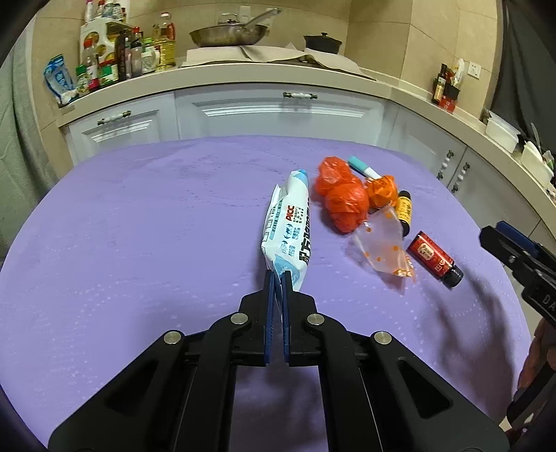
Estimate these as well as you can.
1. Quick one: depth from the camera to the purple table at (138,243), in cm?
18 centimeters
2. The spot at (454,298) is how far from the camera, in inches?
6 inches
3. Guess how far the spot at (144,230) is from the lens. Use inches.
8 inches
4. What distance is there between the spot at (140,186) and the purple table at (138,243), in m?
0.11 meters
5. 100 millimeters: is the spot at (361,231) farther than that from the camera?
yes
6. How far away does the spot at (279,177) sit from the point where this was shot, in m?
0.27 meters
